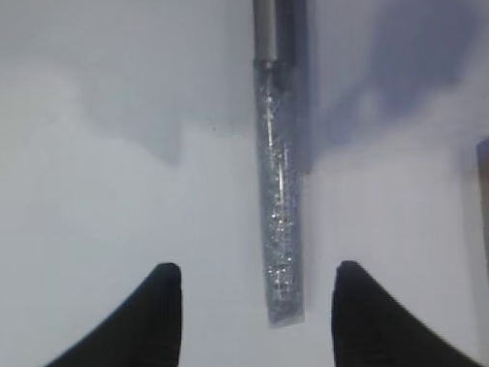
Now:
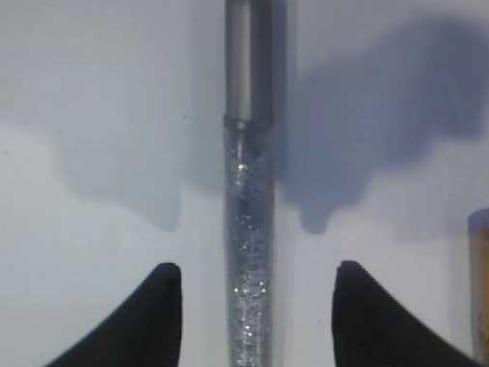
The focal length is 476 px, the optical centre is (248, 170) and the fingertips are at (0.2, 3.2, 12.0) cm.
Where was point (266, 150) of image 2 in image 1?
[290, 87]
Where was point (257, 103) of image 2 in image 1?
[282, 45]
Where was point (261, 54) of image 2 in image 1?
[284, 3]
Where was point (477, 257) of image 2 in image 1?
[486, 181]
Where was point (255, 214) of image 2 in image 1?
[283, 144]
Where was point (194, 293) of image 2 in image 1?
[232, 220]
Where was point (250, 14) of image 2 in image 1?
out of view
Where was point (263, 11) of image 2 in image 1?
out of view
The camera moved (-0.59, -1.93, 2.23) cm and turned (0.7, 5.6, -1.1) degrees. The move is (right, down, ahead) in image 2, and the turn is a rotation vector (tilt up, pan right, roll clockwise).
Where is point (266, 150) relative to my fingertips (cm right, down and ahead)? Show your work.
Same point in image 1: (290, 87)
Lens distortion: small
Without the rotation = (290, 87) rotated by (-0.7, -5.6, 1.1) degrees = (245, 94)
Disparity in y = 94 - 150 = -56 px
Pixels from centre = 94 - 170 = -76 px
Depth = (focal length * move down - pixels from centre * move ahead) / disparity = (476 * (-1.93) - (-76) * 2.23) / (-56) = (-918.68 - (-169.48)) / (-56) = -749.2 / (-56) = 13.4 cm
Right of the camera = (x - centre x) * depth / focal length = (266 - 248) * 13.4 / 476 = 0.5 cm
Down from the camera = (y - centre y) * depth / focal length = (150 - 170) * 13.4 / 476 = -0.6 cm
From the fingertips = (right, down, depth) - fingertips = (0.5, -0.6, 13.4) - (0.2, 3.2, 12.0) = (0.3, -3.8, 1.4) cm
Between the fingers? no
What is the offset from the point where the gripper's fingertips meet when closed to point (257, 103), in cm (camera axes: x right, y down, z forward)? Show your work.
Same point in image 1: (282, 45)
Lens distortion: small
Without the rotation = (282, 45) rotated by (-0.7, -5.6, 1.1) degrees = (238, 52)
Disparity in y = 52 - 103 = -51 px
Pixels from centre = 52 - 170 = -118 px
Depth = (focal length * move down - pixels from centre * move ahead) / disparity = (476 * (-1.93) - (-118) * 2.23) / (-51) = (-918.68 - (-263.14)) / (-51) = -655.54 / (-51) = 12.9 cm
Right of the camera = (x - centre x) * depth / focal length = (257 - 248) * 12.9 / 476 = 0.2 cm
Down from the camera = (y - centre y) * depth / focal length = (103 - 170) * 12.9 / 476 = -1.8 cm
From the fingertips = (right, down, depth) - fingertips = (0.2, -1.8, 12.9) - (0.2, 3.2, 12.0) = (0.0, -5.0, 0.9) cm
Between the fingers? no
